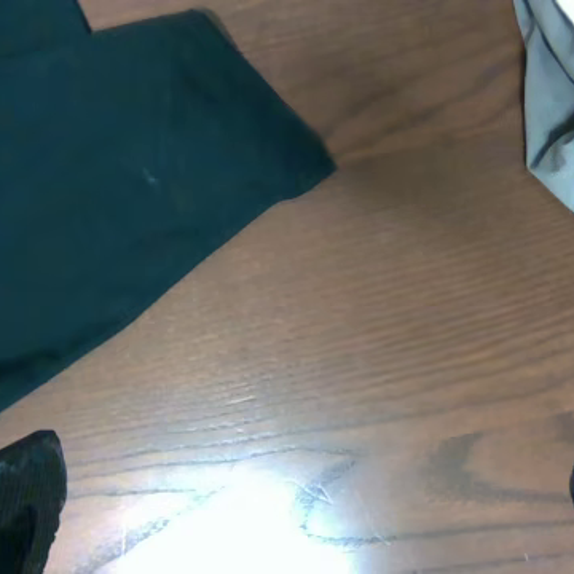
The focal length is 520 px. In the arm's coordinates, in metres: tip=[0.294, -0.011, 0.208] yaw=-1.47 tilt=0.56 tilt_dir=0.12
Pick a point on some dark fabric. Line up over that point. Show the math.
Dark fabric: at (39, 176)
Spot straight below the gripper: (321, 390)
Error right in the image ~ -0.181 m
Error up in the image ~ 0.133 m
Image right, in the arm's axes = (cos(yaw), sin(yaw)) = (cos(-1.47), sin(-1.47)) = (0.101, -0.995)
Image up, in the arm's axes = (-sin(yaw), cos(yaw)) = (0.995, 0.101)
Move = error right * image right + error up * image up = -0.181 * (0.101, -0.995) + 0.133 * (0.995, 0.101) = (0.114, 0.194) m
New position = tip + move = (0.294, -0.011) + (0.114, 0.194) = (0.408, 0.183) m
Distance to move = sqrt(0.114**2 + 0.194**2) = 0.225 m
Lined up before the move (within 0.02 m)? 0.225 >= 0.02, so no
